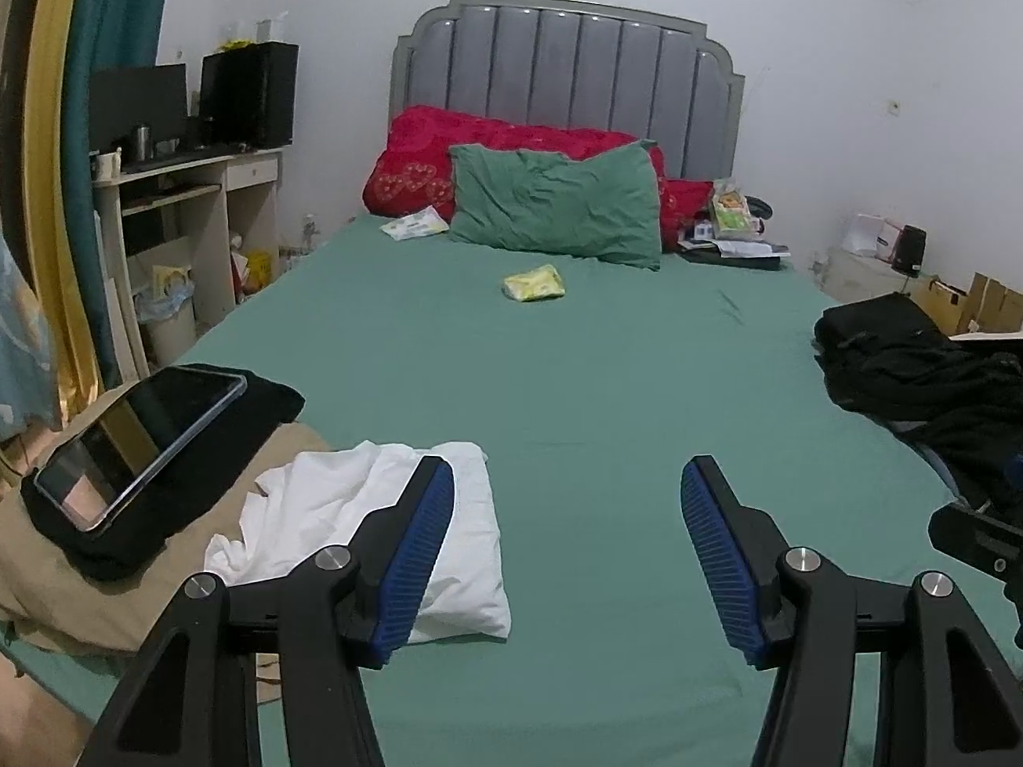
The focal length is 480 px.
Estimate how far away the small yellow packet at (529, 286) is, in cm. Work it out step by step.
True size ≈ 12.5 cm
Edge pixels: (504, 293), (562, 279)
Size in the image = √((562 - 504)² + (293 - 279)²) = 60 px
Distance = focal length × true size / size in the image = 480 × 12.5 / 60 = 100.0 cm
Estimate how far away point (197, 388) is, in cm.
39.5
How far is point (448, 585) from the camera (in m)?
0.304
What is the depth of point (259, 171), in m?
1.503
